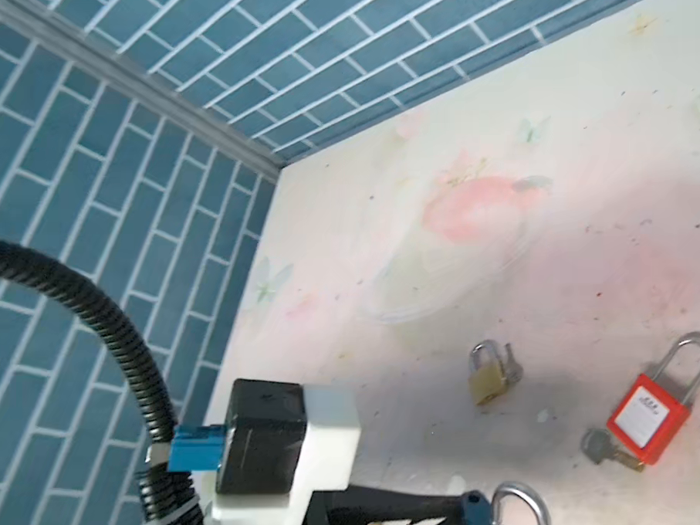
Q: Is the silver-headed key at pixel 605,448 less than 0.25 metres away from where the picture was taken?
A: no
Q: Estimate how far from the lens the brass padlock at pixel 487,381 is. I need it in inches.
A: 17.7 inches
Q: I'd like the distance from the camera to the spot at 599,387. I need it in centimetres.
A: 36.9 centimetres
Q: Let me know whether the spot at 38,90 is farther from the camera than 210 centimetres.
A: no
